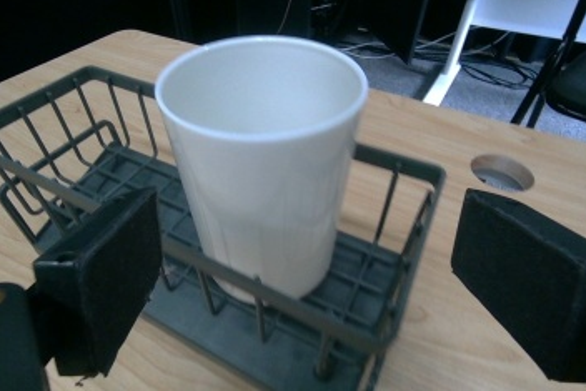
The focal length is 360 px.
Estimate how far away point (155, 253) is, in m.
0.089
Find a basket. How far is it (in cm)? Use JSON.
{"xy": [307, 343], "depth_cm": 18.5}
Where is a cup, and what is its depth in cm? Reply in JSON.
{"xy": [262, 95], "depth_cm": 16.5}
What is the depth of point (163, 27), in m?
1.331
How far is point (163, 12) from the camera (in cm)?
129.0
